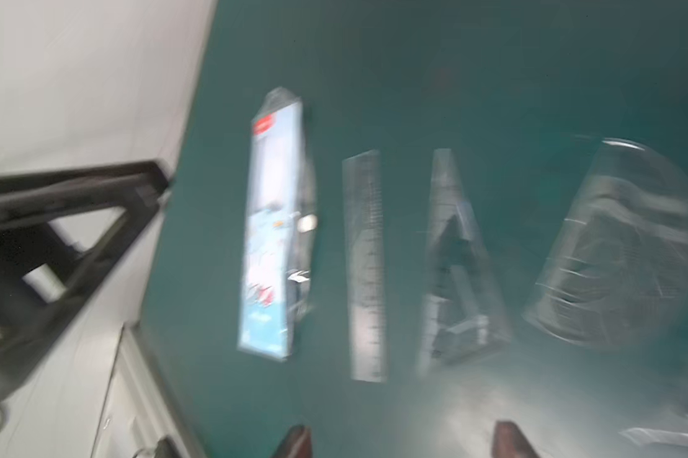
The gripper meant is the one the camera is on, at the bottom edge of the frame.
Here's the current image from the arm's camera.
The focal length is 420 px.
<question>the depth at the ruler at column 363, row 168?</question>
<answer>33.2 centimeters.</answer>
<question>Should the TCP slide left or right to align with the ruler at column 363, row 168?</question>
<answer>Left.</answer>
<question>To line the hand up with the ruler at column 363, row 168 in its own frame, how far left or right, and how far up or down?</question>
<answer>2.8 centimeters left and 3.1 centimeters down.</answer>
